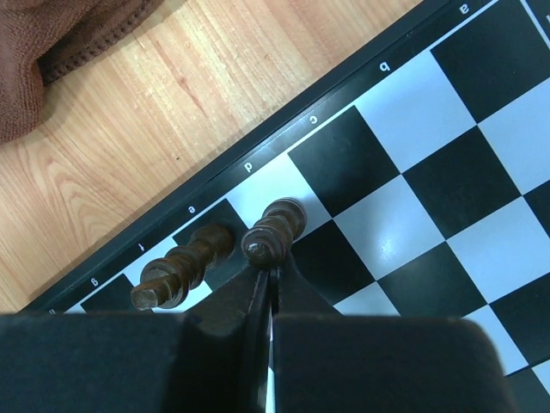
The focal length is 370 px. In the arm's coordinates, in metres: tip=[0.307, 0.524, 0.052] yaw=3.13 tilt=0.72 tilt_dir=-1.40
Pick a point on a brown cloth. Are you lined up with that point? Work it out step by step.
Brown cloth: at (7, 45)
Where the gripper would land if lowered straight down: (276, 249)
Error right in the picture ≈ -0.104 m
Error up in the picture ≈ 0.081 m
Picture right, in the arm's axes = (cos(yaw), sin(yaw)) = (cos(3.13), sin(3.13)) = (-1.000, 0.012)
Picture up, in the arm's axes = (-sin(yaw), cos(yaw)) = (-0.012, -1.000)
Move = error right * picture right + error up * picture up = -0.104 * (-1.000, 0.012) + 0.081 * (-0.012, -1.000) = (0.103, -0.082) m
New position = tip + move = (0.307, 0.524) + (0.103, -0.082) = (0.410, 0.442) m
Distance to move = sqrt(0.103^2 + (-0.082)^2) = 0.132 m
Lined up (within 0.02 m)? 0.132 >= 0.02, so no
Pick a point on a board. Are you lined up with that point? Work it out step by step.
Board: at (460, 154)
Where the gripper would land if lowered straight down: (276, 249)
Error right in the picture ≈ 0.069 m
Error up in the picture ≈ 0.040 m
Picture right, in the arm's axes = (cos(yaw), sin(yaw)) = (cos(3.13), sin(3.13)) = (-1.000, 0.012)
Picture up, in the arm's axes = (-sin(yaw), cos(yaw)) = (-0.012, -1.000)
Move = error right * picture right + error up * picture up = 0.069 * (-1.000, 0.012) + 0.040 * (-0.012, -1.000) = (-0.069, -0.039) m
New position = tip + move = (0.307, 0.524) + (-0.069, -0.039) = (0.238, 0.485) m
Distance to move = sqrt((-0.069)^2 + (-0.039)^2) = 0.079 m
Lined up (within 0.02 m)? 0.079 >= 0.02, so no
